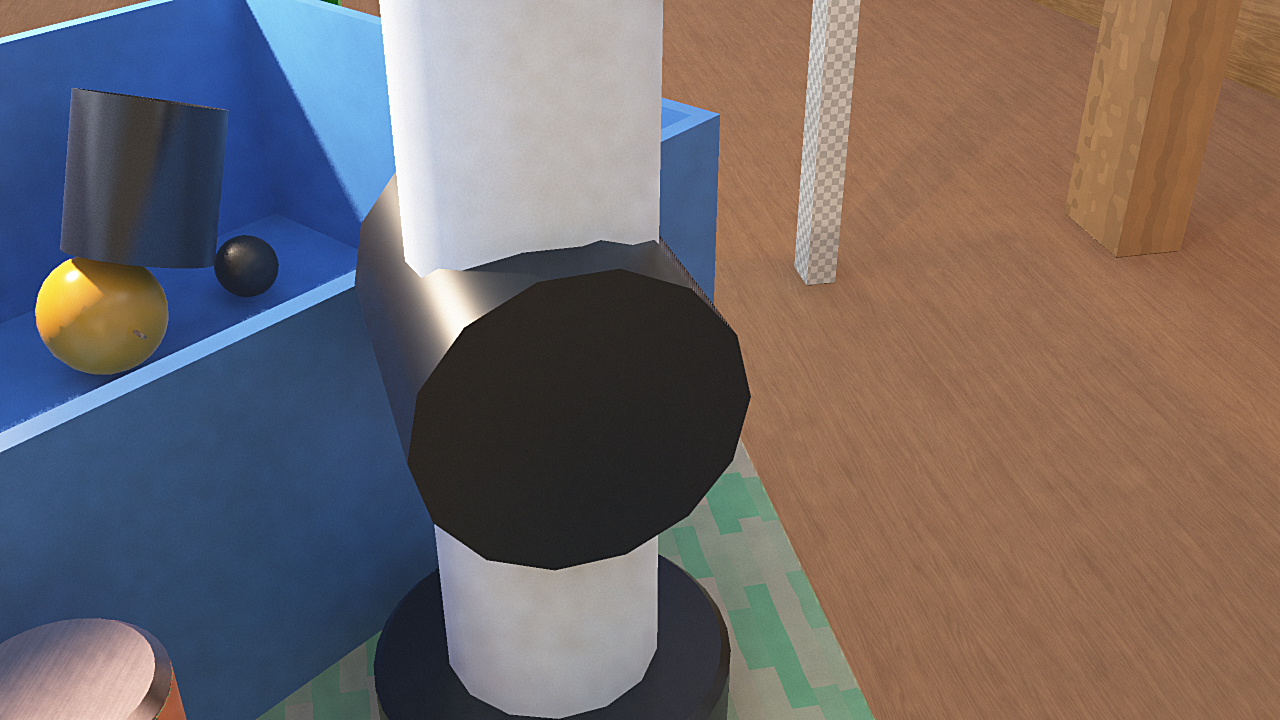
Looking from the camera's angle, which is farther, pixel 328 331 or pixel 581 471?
pixel 328 331

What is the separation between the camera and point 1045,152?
10.127 feet

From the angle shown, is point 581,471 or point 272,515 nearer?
point 581,471

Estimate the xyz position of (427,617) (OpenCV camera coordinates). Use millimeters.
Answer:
(-88, 106, 524)

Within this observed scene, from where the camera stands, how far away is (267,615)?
509mm

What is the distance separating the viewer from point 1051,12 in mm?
4071

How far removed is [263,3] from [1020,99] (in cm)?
289.6

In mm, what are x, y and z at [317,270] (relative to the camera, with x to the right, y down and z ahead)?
(-217, -60, 855)

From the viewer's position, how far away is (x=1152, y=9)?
7.842 feet

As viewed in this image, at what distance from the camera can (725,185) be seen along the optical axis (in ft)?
9.590

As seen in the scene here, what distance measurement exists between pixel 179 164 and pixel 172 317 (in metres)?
0.141

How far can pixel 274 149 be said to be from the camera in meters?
0.898

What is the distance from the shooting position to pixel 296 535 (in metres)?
0.506

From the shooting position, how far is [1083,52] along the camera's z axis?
146.87 inches

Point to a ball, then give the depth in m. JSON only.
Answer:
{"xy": [246, 266], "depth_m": 0.799}

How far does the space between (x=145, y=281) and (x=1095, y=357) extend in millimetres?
1905

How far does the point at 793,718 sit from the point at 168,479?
0.263 metres

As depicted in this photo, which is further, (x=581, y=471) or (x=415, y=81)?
(x=581, y=471)
